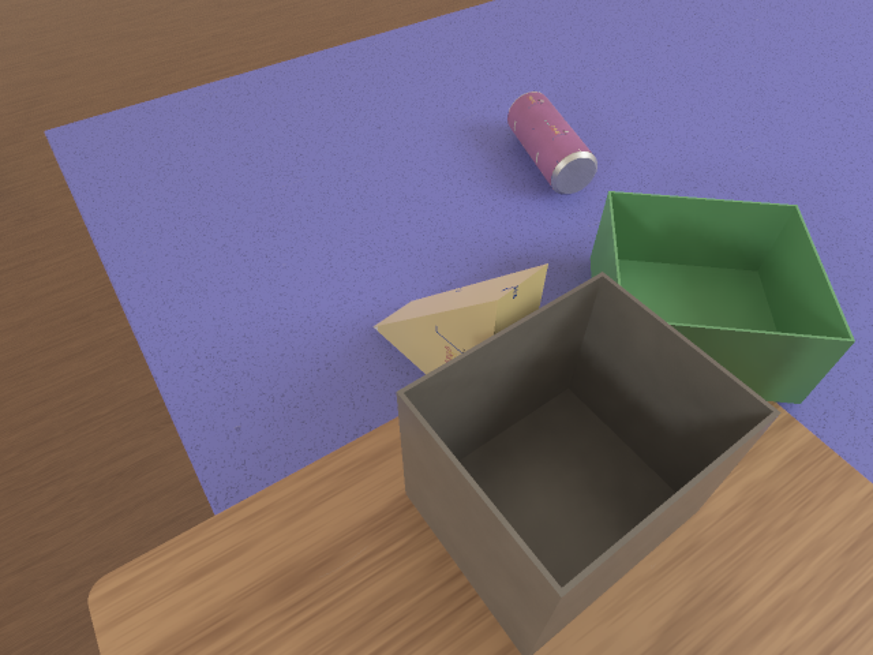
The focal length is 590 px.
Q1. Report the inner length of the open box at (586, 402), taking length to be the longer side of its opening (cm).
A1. 15 centimeters

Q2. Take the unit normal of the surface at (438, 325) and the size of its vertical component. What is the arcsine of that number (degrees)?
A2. 0 deg

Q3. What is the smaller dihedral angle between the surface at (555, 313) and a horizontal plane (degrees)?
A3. 89 deg

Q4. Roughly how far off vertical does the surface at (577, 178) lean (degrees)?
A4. 0 deg

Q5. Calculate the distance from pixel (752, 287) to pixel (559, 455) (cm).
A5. 27 centimeters

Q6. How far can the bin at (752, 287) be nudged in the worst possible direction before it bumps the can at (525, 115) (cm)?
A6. 9 centimeters

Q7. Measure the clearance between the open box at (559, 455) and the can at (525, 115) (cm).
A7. 24 centimeters

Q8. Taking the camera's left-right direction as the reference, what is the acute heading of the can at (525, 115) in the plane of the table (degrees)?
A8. 73 deg

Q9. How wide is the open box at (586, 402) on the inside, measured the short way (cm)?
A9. 12 centimeters

